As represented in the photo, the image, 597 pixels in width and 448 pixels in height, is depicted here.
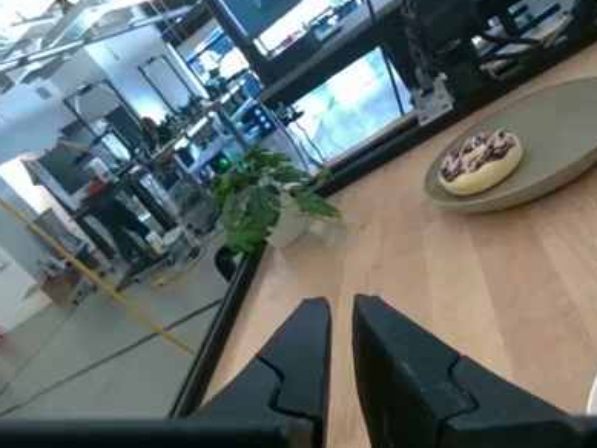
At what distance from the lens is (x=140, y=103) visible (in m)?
4.226

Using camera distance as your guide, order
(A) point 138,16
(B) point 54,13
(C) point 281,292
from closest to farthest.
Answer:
(C) point 281,292 < (B) point 54,13 < (A) point 138,16

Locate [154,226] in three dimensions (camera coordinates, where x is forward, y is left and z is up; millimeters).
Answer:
(3812, 1116, -17)

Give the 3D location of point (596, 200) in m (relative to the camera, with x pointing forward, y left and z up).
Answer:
(0.358, -0.213, 0.017)

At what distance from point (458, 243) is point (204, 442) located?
41.5cm

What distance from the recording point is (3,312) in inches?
168.63

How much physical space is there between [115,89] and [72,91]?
1.143ft

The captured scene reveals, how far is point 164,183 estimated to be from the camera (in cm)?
384.2

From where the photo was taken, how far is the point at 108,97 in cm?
414.9

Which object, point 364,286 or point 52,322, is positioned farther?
point 52,322

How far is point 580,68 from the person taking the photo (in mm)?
545

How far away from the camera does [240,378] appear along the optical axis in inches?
2.67

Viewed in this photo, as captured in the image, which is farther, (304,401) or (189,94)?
(189,94)

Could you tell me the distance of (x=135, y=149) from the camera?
4.036m

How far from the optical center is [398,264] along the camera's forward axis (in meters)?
0.455

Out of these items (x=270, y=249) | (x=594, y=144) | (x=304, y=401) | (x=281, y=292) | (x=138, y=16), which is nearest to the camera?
(x=304, y=401)

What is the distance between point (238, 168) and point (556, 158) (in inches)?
15.07

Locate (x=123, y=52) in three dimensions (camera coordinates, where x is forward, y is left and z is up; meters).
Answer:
(4.183, 1.495, 1.459)

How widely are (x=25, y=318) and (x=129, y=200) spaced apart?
1.638m

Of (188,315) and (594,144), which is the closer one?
(594,144)

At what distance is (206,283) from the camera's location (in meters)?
3.072

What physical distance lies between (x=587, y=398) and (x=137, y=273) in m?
3.850

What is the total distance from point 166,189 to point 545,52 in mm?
3509
